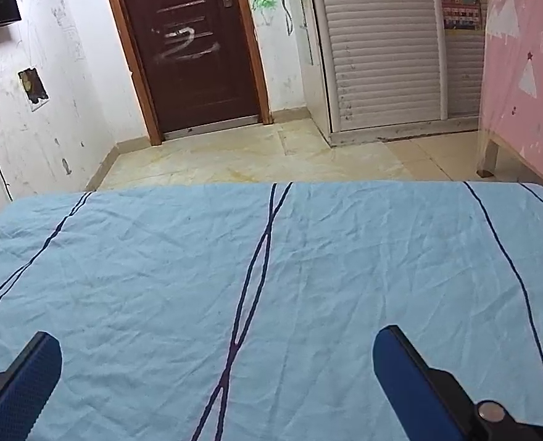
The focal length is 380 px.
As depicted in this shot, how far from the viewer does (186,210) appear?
315 mm

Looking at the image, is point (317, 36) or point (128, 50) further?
point (128, 50)

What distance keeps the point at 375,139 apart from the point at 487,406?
7.492 ft

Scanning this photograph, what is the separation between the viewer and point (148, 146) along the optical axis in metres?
2.672

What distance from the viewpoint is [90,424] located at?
15.2 cm

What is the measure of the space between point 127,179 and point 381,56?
5.585 ft

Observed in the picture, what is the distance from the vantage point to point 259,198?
0.314m

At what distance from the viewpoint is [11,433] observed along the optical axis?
0.210ft

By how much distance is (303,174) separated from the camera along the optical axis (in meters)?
1.969

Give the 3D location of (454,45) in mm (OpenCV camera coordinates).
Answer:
(1150, -1048, 1940)

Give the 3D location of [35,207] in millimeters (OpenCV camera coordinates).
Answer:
(-265, -16, 369)

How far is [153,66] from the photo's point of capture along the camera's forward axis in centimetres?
242.2

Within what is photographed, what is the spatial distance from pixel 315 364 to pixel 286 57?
2.590m

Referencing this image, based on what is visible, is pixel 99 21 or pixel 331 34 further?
pixel 99 21

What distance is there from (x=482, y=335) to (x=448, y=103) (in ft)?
7.716

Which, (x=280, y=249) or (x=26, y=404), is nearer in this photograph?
(x=26, y=404)

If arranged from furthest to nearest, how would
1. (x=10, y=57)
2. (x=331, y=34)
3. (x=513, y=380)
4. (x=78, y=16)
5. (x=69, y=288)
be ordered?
(x=78, y=16) → (x=331, y=34) → (x=10, y=57) → (x=69, y=288) → (x=513, y=380)

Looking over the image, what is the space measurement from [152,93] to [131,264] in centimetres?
256.2

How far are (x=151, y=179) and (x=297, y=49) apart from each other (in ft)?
4.312

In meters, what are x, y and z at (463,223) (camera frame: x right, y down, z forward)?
(0.141, 0.002, 0.251)

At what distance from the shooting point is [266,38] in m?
2.386

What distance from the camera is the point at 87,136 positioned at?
2200 mm

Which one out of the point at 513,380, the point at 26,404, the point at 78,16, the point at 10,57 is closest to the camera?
the point at 26,404
